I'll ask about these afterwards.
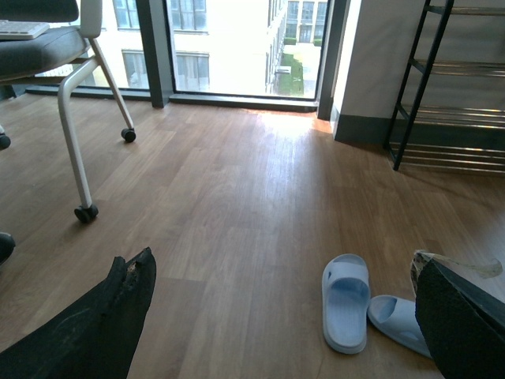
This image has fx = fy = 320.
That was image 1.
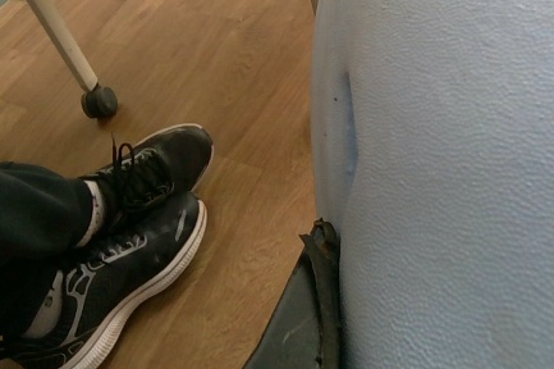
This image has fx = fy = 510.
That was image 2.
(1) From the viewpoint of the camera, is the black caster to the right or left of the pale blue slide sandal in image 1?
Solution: left
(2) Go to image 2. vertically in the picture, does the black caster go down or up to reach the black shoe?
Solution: down
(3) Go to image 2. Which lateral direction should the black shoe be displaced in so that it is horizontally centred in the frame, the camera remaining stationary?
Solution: right
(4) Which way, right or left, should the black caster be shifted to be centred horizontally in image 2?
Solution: right
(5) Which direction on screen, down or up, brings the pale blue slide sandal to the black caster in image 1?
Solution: up
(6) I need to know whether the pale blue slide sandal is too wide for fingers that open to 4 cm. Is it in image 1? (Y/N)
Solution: Y
